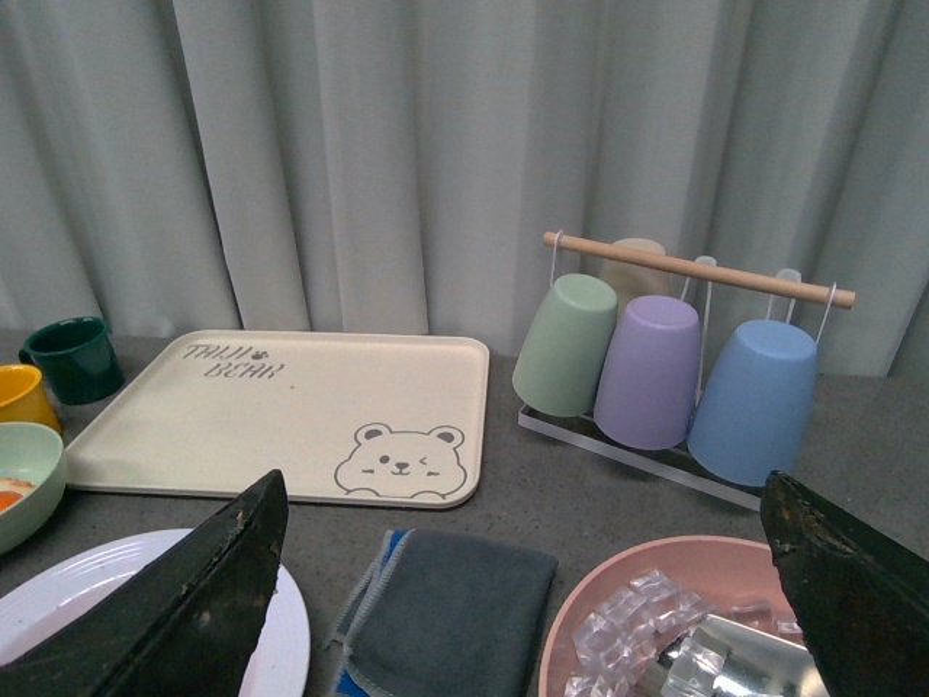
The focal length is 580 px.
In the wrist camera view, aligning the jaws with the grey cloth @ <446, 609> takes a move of 2.1 cm to the left and 26.0 cm down.
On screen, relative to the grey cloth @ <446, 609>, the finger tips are higher.
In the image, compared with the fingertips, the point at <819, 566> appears lower.
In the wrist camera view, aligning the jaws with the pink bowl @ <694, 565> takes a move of 12.1 cm to the right and 19.5 cm down.
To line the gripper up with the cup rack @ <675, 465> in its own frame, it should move 17.2 cm to the right and 26.0 cm down.
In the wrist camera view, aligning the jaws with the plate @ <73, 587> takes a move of 26.9 cm to the left and 25.4 cm down.
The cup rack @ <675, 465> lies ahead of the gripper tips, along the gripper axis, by 30.6 cm.
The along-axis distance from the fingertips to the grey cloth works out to 16.5 cm.
